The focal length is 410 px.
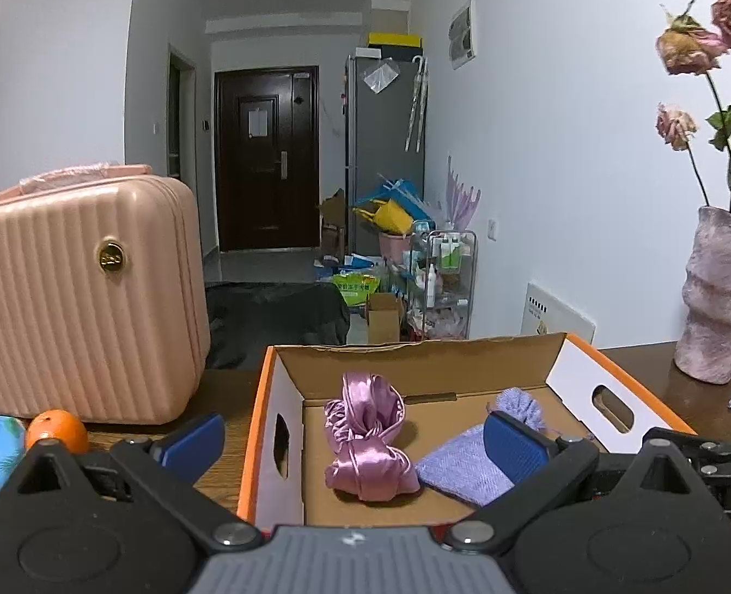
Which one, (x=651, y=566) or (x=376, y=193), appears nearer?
(x=651, y=566)

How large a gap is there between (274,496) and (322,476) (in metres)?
0.085

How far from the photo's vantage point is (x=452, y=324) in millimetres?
2114

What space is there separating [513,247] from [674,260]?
2.842 feet

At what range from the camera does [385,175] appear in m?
2.868

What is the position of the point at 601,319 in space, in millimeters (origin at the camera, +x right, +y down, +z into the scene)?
(676, 56, 1027)

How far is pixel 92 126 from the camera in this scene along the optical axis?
2.017 meters

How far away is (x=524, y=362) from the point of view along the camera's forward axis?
430 millimetres

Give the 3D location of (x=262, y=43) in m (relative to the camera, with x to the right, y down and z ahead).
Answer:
(-1.140, -2.893, 3.889)

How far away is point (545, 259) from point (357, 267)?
1.656 m

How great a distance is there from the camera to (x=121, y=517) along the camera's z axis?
0.054m

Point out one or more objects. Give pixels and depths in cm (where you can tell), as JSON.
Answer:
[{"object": "pink ribbed suitcase", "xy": [68, 300], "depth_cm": 28.9}, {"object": "mauve vase", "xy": [722, 300]}, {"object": "open cardboard box", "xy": [280, 387]}, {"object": "shiny pink satin pouch", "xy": [366, 442], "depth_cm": 28.6}, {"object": "lilac knitted drawstring pouch", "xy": [462, 467], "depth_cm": 28.5}]

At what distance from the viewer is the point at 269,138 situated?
4321 mm

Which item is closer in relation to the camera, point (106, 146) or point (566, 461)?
point (566, 461)

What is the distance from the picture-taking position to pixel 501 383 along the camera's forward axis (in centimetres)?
43.5

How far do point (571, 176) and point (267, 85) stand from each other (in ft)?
13.126

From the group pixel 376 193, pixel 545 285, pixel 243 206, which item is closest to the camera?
pixel 545 285

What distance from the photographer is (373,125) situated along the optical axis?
2736 millimetres
